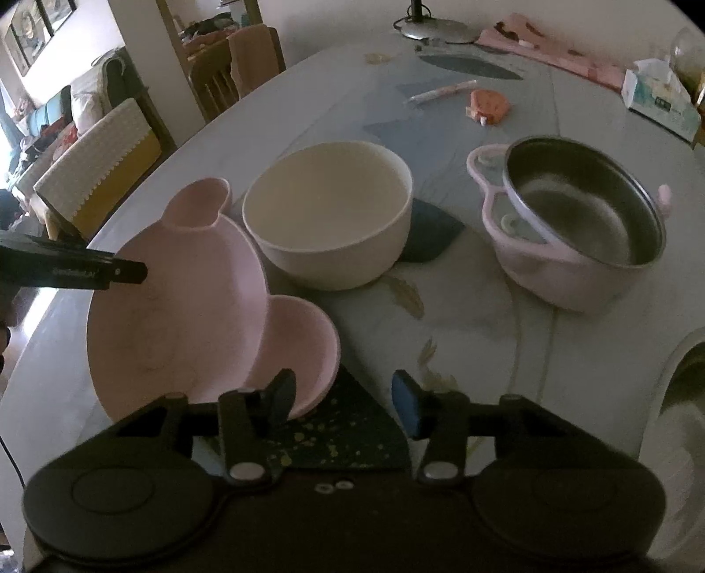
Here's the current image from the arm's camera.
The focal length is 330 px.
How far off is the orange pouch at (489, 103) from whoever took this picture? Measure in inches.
12.9 in
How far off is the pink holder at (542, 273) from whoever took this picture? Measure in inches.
6.6 in
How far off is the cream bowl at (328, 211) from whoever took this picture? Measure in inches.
10.0 in
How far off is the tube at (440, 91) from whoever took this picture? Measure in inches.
14.3 in
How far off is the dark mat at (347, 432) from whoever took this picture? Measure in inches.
7.1 in
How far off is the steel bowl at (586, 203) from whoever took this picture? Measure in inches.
7.7 in
